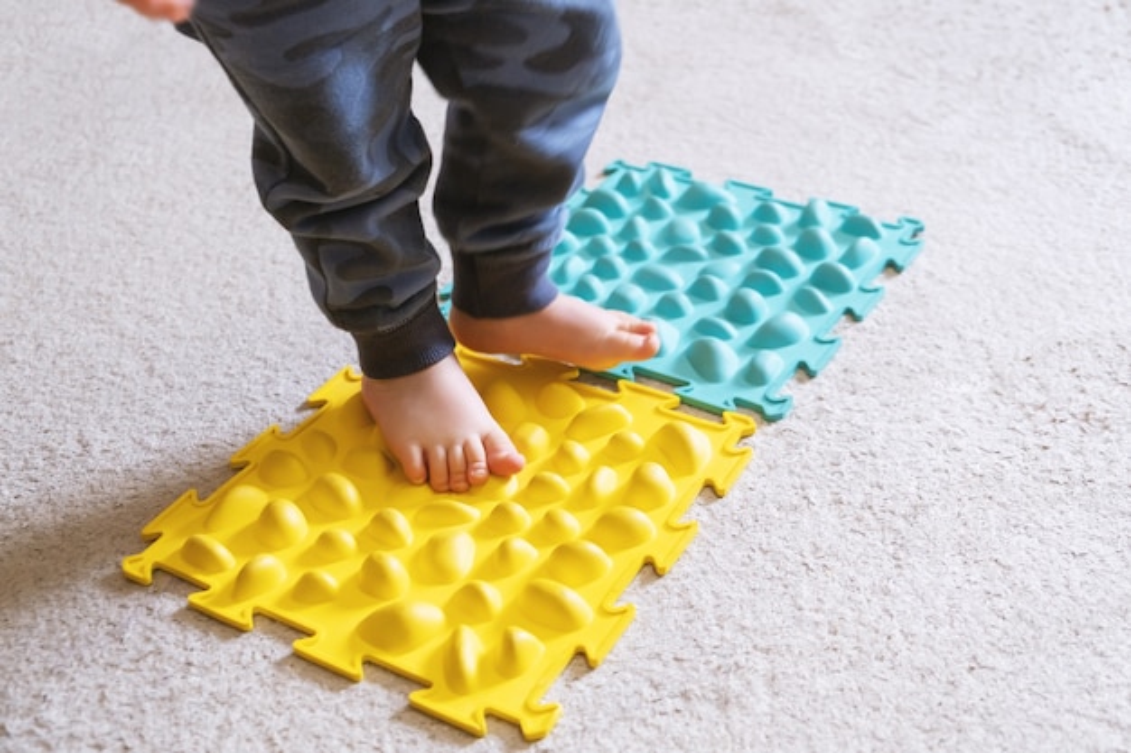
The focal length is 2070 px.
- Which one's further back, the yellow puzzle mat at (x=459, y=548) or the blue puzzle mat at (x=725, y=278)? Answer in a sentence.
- The blue puzzle mat lies farther out.
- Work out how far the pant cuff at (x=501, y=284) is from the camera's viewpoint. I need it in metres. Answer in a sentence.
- The pant cuff at (x=501, y=284) sits about 1.20 meters away.
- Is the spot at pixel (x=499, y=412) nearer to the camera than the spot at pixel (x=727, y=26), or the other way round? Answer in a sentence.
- The spot at pixel (x=499, y=412) is in front.
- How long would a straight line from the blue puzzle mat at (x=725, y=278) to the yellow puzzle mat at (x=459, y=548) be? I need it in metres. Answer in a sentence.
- It's about 0.31 meters.
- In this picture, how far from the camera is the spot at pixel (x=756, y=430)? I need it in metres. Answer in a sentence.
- I'd estimate 1.18 meters.
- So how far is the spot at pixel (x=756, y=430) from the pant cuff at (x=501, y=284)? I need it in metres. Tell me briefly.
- Roughly 0.17 meters.
